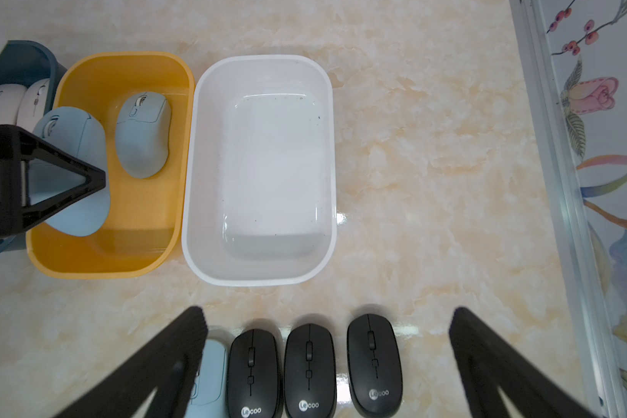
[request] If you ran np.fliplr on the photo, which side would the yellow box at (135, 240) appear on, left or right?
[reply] right
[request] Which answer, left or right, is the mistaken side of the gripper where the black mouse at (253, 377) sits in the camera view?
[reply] right
